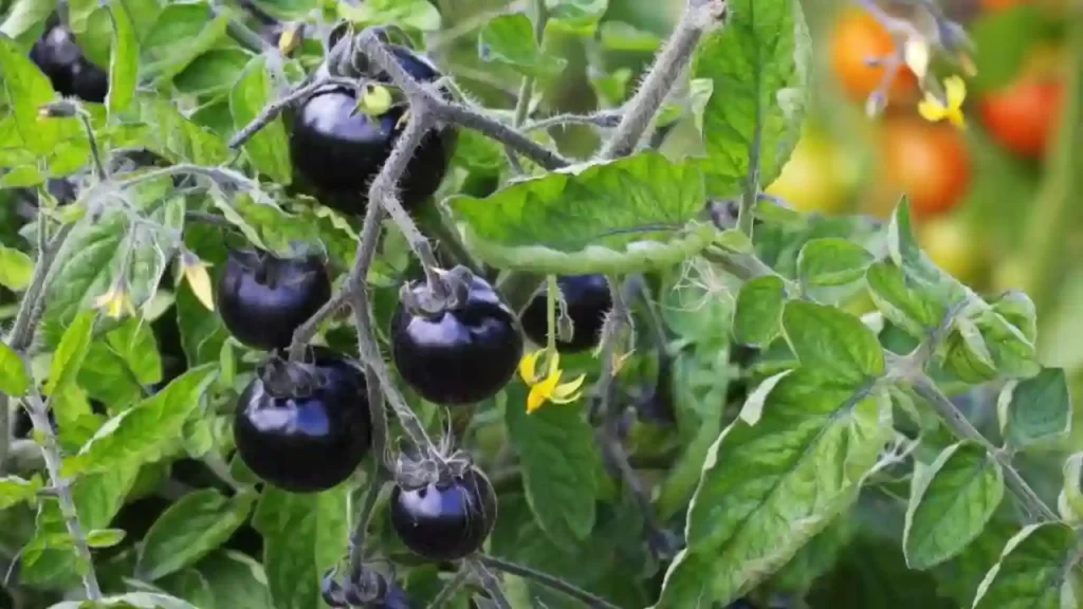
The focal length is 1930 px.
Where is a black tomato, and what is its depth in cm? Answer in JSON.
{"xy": [365, 145], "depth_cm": 55.2}
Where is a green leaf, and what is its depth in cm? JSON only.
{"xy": [590, 218], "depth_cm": 50.5}
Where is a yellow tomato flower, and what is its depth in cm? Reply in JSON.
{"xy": [547, 382], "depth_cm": 55.6}
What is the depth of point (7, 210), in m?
0.641
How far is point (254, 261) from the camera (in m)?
0.560
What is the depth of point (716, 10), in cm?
52.9
